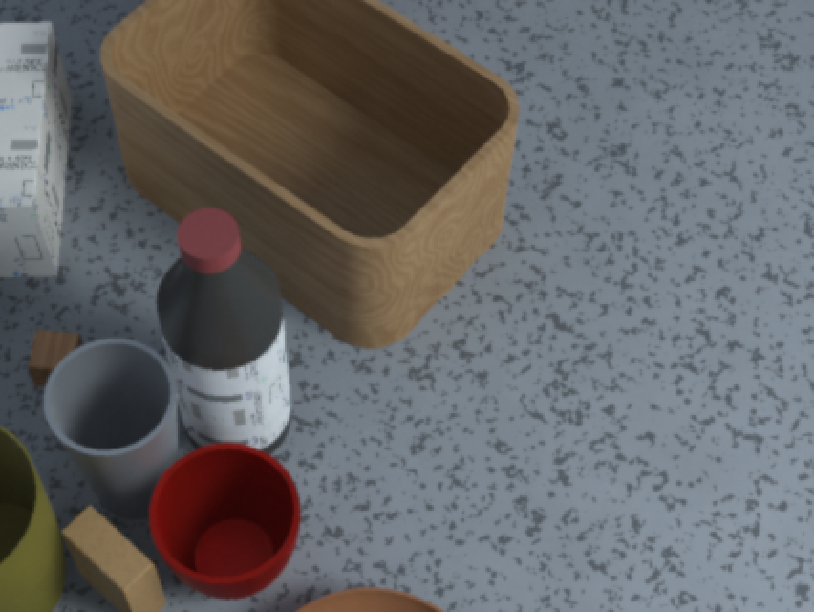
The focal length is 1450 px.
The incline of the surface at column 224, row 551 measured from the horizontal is 0°.
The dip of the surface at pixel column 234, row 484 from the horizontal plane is 76°.
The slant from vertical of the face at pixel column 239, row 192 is 0°.
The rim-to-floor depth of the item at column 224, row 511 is 6 cm.
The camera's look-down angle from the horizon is 59°.
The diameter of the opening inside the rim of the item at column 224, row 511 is 7 cm.
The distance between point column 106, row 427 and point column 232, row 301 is 15 cm.
